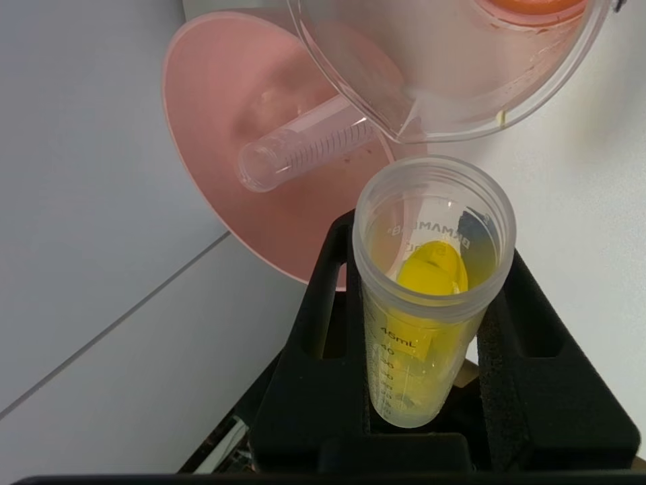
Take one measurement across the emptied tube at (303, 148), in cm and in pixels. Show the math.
Physical size ≈ 2.9 cm
Endpoints: (290, 122), (314, 167)
Size in the image = √((314 - 290)² + (167 - 122)²) = 51 px
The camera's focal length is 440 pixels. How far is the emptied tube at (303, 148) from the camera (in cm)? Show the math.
Distance from the camera = focal length · physical size / size in the image = 440 · 2.9 / 51 = 25.0 cm
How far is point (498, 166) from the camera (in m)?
0.239
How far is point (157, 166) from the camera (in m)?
0.324
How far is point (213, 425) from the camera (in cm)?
64.4
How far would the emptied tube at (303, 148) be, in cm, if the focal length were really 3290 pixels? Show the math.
Distance from the camera = focal length · physical size / size in the image = 3290 · 2.9 / 51 = 187.1 cm
